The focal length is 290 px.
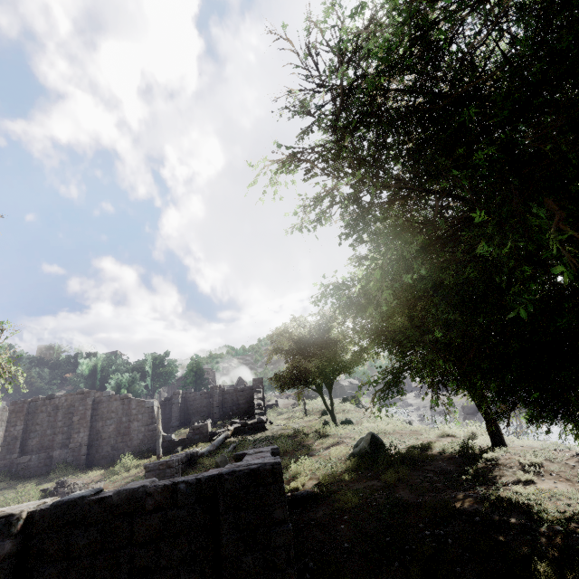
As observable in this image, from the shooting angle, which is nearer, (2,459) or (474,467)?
(474,467)

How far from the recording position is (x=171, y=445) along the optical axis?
77.3ft

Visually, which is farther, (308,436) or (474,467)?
(308,436)

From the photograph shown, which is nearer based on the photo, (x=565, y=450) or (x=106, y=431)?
(x=565, y=450)

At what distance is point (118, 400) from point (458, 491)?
83.7ft

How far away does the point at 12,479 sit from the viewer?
68.6 feet

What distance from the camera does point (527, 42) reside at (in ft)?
5.91

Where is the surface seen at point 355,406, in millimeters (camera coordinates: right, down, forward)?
(7608, 13405, 33125)

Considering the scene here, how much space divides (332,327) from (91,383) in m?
58.6

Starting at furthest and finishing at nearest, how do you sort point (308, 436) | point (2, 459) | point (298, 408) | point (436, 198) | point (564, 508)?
1. point (298, 408)
2. point (2, 459)
3. point (308, 436)
4. point (564, 508)
5. point (436, 198)

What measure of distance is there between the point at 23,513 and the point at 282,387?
19537mm

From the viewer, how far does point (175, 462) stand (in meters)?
14.5

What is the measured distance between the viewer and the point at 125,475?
59.7 feet

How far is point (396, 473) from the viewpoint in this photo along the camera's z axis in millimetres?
10508

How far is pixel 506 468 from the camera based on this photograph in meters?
10.4

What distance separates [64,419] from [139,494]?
24.5m

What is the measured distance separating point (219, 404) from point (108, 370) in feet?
135

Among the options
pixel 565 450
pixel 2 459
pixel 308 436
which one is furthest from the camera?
pixel 2 459

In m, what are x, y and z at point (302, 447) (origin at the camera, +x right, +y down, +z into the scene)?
(0.79, 9.54, 17.50)

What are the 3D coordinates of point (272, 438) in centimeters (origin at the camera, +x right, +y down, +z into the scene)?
(-123, 1096, 2133)

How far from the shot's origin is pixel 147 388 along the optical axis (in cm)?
6369

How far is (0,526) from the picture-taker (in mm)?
5254

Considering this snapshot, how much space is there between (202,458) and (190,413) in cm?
1503
